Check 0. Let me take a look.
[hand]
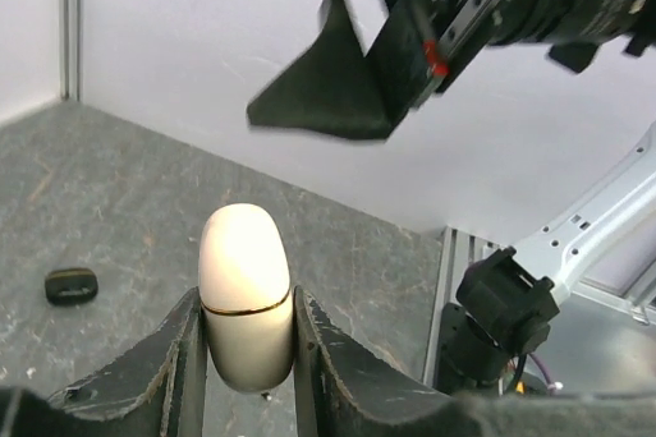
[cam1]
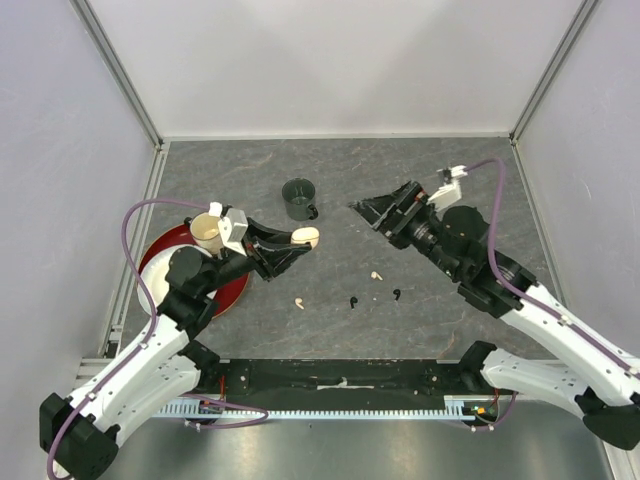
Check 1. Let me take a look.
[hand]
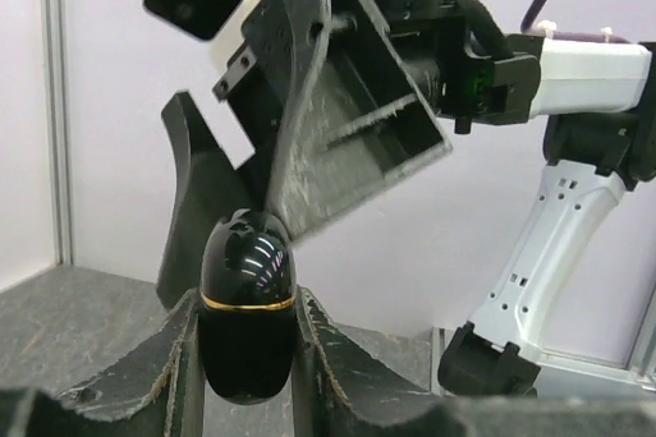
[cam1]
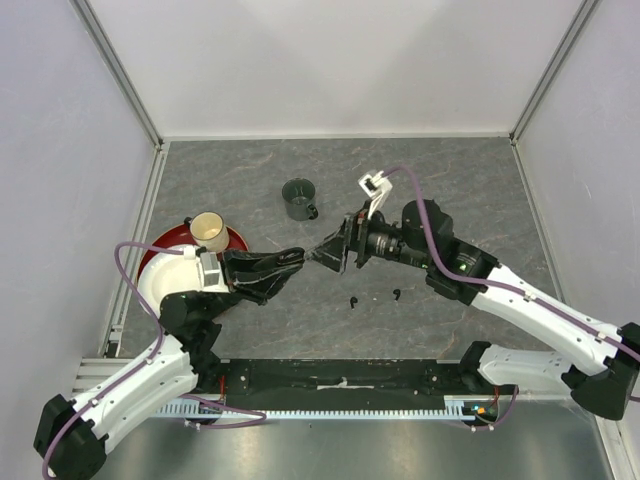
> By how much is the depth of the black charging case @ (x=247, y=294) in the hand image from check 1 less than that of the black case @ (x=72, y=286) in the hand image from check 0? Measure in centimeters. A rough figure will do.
40 cm
